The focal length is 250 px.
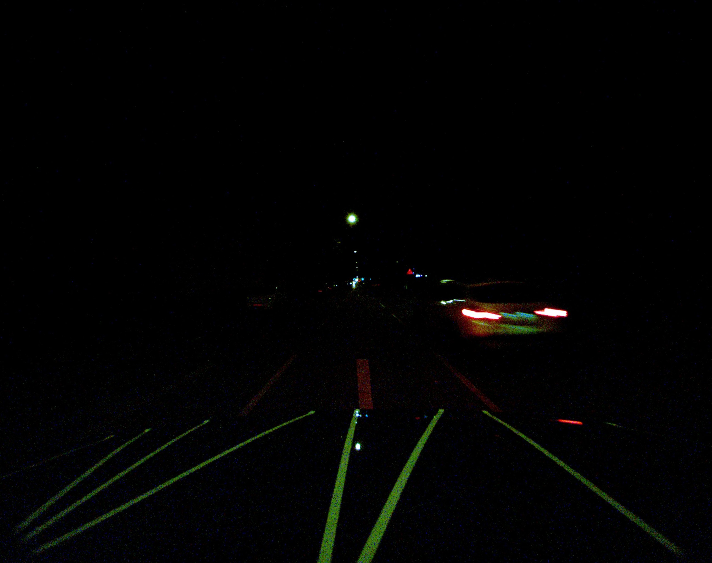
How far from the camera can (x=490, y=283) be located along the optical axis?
41.4 feet

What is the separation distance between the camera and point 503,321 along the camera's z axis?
3371mm

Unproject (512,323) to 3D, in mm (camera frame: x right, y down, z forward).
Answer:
(2037, 519, 3291)

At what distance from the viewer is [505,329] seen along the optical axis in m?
3.38

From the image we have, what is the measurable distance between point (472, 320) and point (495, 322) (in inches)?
23.3

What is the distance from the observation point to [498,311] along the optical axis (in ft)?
11.6

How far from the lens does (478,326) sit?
381 centimetres

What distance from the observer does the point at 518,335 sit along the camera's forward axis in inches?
126

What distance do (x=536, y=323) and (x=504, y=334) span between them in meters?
0.40

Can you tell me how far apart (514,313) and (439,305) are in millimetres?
2414

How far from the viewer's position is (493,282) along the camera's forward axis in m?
12.4

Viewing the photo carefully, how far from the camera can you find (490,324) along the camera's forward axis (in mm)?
3561

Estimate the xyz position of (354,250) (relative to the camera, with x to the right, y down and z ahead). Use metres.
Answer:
(-0.56, -7.30, 54.61)

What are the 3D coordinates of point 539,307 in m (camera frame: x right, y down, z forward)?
(2.64, 0.33, 3.63)

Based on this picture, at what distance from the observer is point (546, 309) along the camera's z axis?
3.61 meters
